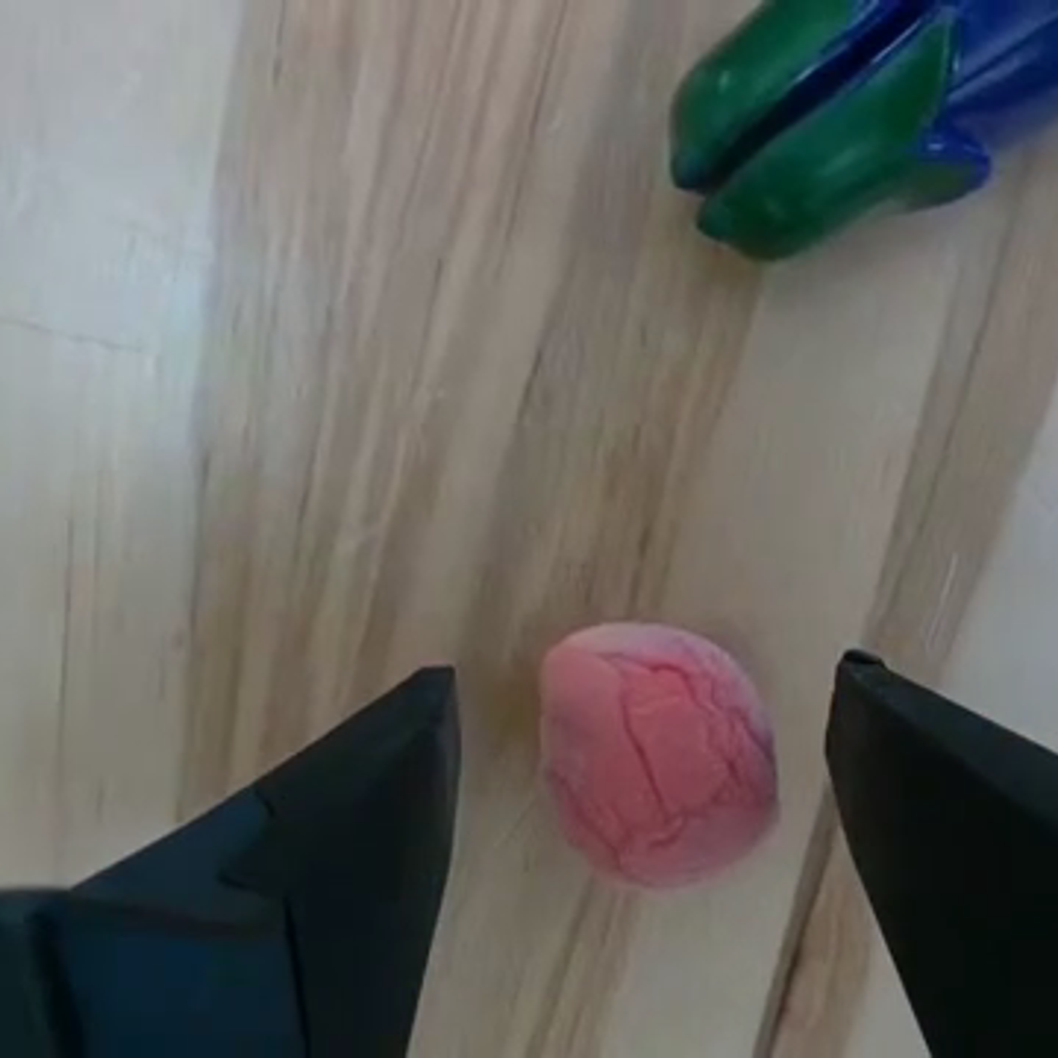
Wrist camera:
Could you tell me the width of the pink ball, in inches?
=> 1.0 in
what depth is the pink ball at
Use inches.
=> 4.2 in
